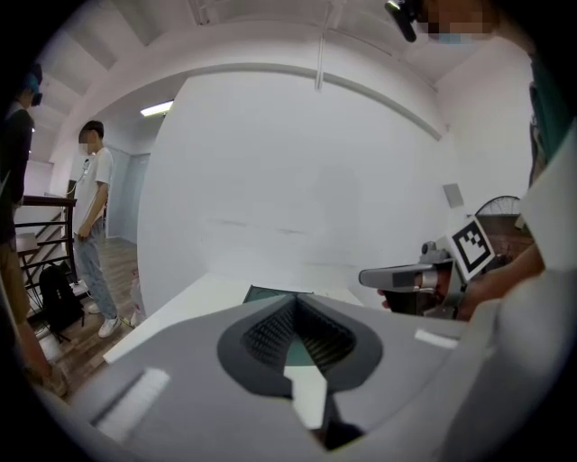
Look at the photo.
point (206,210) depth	0.632 meters.
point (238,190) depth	0.639 meters.
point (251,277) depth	0.669 meters.
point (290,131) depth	0.641 meters.
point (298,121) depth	0.641 meters.
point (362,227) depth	0.702 meters.
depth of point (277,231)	0.666 meters.
